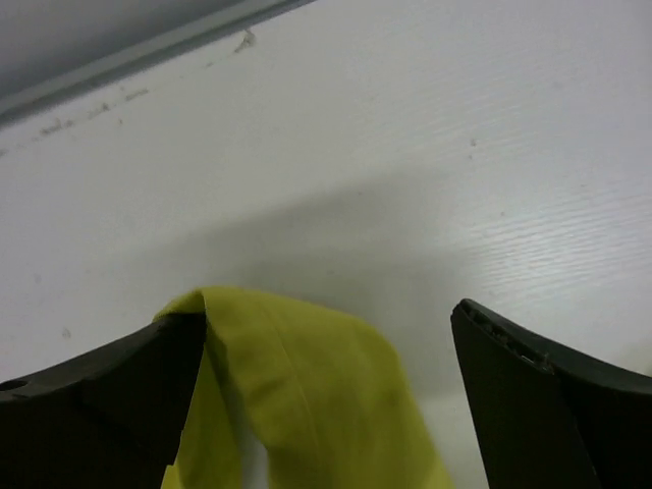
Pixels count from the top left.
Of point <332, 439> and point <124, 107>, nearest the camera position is point <332, 439>.
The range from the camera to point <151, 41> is twenty-eight centimetres.
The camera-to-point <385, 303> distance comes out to twenty-four centimetres.
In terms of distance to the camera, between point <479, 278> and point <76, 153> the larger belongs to point <76, 153>.
